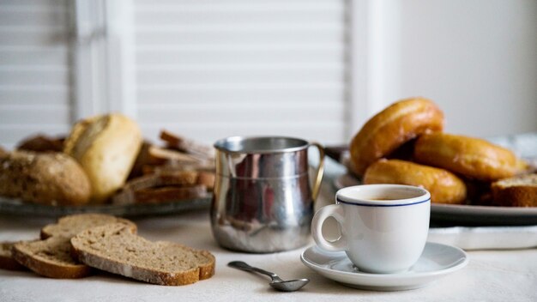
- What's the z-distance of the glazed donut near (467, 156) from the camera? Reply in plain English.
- The camera is 863 mm from the glazed donut near (467, 156).
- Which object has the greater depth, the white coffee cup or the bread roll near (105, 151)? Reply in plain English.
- The farther one is the bread roll.
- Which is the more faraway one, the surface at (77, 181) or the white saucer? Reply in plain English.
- The more distant is the surface at (77, 181).
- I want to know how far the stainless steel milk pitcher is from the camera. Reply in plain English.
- It's roughly 832 mm from the lens.
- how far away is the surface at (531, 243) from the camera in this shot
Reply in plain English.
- Roughly 834 mm.
